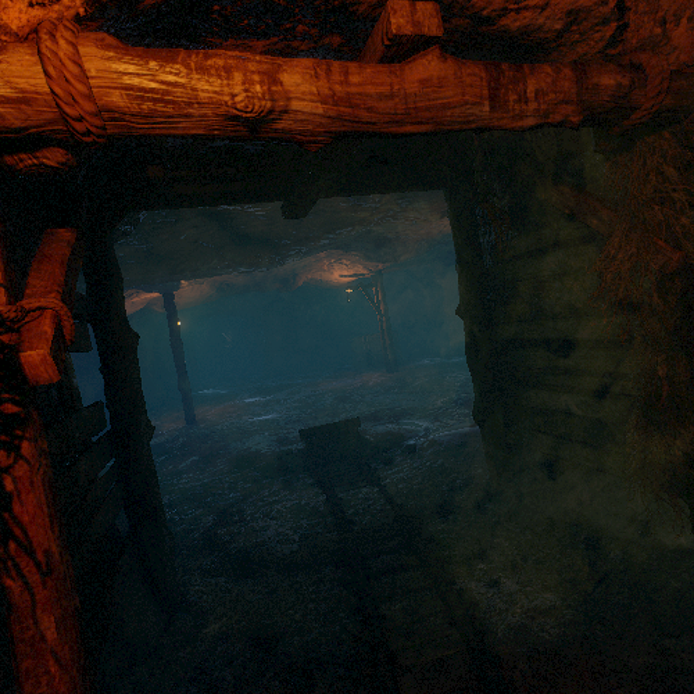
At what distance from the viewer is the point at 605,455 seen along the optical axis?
4.33 metres

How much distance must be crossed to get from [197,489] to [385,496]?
12.9 feet

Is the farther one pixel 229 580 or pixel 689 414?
pixel 229 580

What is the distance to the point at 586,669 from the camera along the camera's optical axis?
304cm

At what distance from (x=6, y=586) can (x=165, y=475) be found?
28.3 feet

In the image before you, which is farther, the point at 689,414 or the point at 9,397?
the point at 689,414

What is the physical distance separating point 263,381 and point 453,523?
2198 cm

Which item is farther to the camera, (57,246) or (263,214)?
(263,214)

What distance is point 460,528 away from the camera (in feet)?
17.7

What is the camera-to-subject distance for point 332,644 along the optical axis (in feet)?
13.1

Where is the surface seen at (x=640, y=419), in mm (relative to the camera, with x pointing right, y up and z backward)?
(2329, -573, -3464)

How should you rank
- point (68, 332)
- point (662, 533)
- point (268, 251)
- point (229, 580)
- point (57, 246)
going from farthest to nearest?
point (268, 251) → point (229, 580) → point (662, 533) → point (57, 246) → point (68, 332)

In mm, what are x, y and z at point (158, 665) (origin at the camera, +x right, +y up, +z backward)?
(-1596, -2709, -3932)

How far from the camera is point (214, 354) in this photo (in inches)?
1401

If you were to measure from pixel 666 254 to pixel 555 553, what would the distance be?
10.5 ft

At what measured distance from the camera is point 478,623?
370cm

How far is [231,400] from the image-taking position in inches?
789

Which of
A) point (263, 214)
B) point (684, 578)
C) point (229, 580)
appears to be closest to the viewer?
point (684, 578)

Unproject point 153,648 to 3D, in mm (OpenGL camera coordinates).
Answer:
(-1703, -2661, -4073)

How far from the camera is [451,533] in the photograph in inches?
210

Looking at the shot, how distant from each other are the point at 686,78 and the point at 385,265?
1622cm

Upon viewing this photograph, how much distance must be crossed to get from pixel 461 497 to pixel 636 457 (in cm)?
290

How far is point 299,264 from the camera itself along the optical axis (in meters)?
18.2
